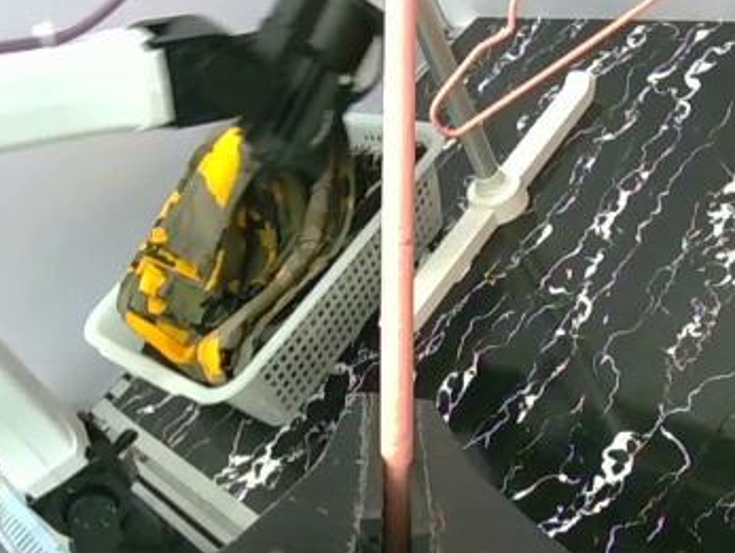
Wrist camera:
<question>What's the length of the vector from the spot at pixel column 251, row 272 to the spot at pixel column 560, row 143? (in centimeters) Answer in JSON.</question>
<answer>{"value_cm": 35.6}</answer>
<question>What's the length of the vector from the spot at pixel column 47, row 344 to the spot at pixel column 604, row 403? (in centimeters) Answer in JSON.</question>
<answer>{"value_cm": 63.5}</answer>
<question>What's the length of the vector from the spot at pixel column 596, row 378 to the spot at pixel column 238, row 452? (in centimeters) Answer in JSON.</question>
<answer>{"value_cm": 33.6}</answer>
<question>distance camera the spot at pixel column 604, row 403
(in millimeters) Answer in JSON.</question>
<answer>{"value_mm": 624}</answer>
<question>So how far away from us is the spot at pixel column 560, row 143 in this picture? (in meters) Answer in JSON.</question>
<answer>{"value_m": 0.870}</answer>
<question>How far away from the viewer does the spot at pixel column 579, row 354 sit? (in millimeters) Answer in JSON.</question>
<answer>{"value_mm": 668}</answer>
